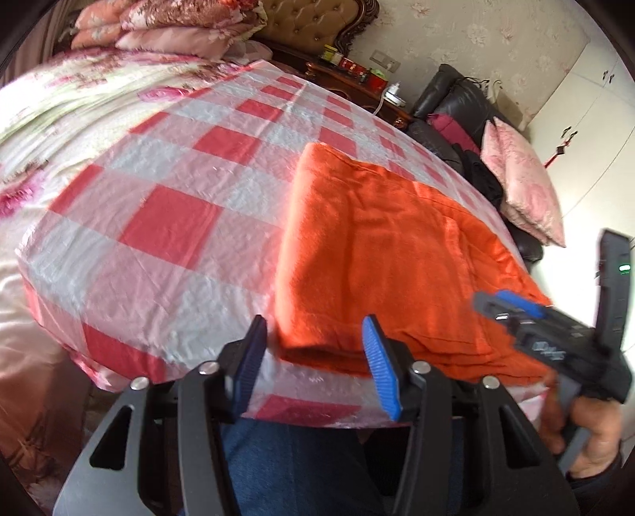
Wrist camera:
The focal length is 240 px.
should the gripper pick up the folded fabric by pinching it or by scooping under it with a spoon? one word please pinching
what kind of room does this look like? a bedroom
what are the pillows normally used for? they're for resting your head on when you sleep or lie down.
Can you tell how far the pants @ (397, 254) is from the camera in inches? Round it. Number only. 8
